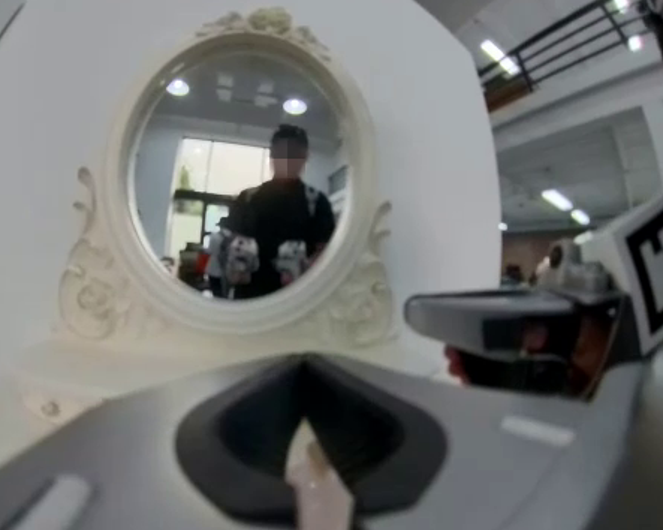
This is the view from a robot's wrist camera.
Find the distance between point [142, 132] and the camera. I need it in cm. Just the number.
28.8
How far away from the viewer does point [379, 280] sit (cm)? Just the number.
47.4
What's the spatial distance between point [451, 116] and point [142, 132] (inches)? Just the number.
33.7
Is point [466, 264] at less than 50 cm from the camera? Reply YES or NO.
NO.
